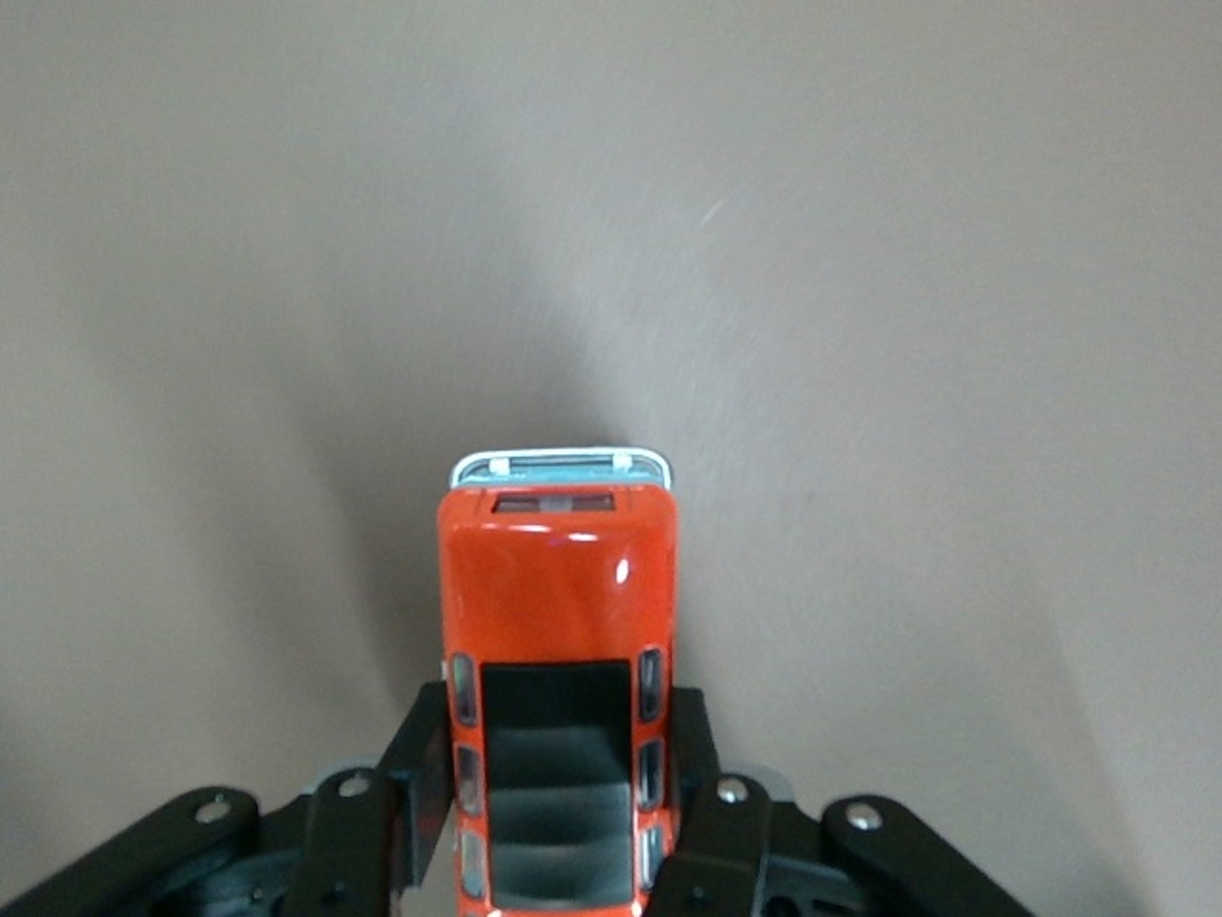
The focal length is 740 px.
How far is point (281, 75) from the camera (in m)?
0.191
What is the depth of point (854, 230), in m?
0.207
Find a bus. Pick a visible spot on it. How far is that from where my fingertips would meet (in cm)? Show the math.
Where the fingertips would meet: pixel (567, 730), depth ≈ 16.4 cm
Bus: pixel (558, 535), depth ≈ 13.5 cm
Forward = object depth − fingertip depth = 13.5 − 16.4 = -2.9 cm
Right of the fingertips ≈ 0.0 cm
Down from the fingertips ≈ -4.6 cm
Straight-line distance = √(forward² + right² + down²) = √((-2.9)² + 0.0² + (-4.6)²) = 5.4 cm
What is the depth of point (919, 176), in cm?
20.7
